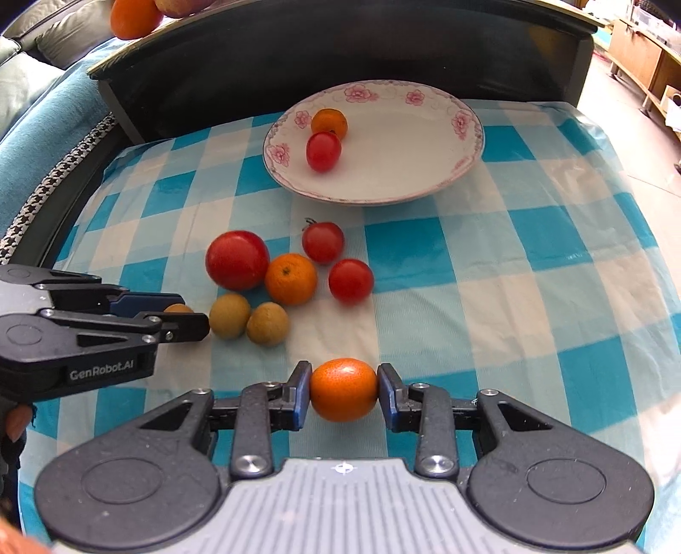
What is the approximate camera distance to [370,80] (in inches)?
10.83

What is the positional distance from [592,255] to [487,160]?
0.386ft

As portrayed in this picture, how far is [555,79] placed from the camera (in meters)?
0.223

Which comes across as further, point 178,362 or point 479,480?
point 178,362

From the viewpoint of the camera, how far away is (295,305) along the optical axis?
192 millimetres

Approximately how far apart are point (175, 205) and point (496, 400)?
0.300 m

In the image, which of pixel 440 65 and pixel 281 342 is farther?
pixel 440 65

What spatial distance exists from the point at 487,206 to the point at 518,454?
20.0 centimetres

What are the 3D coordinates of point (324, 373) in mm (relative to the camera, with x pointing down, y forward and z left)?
(31, 127, 8)

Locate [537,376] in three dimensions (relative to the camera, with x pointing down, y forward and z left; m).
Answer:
(0.046, 0.155, -0.112)

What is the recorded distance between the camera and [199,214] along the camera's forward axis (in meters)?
0.255

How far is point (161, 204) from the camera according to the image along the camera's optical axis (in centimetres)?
27.0

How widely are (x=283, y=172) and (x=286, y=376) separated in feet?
0.490

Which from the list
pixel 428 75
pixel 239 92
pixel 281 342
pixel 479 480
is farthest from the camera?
pixel 239 92

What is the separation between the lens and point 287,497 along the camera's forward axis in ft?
0.158

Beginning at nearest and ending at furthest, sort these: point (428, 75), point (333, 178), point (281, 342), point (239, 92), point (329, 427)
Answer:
point (329, 427) → point (281, 342) → point (333, 178) → point (428, 75) → point (239, 92)

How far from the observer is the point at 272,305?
0.603 ft

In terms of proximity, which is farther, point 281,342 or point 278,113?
point 278,113

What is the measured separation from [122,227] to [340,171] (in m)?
0.228

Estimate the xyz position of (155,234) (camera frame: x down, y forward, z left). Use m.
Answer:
(-0.057, 0.252, 0.173)

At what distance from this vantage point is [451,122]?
9.27 inches

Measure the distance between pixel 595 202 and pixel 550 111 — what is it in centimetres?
13.7

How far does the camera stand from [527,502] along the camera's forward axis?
0.135ft
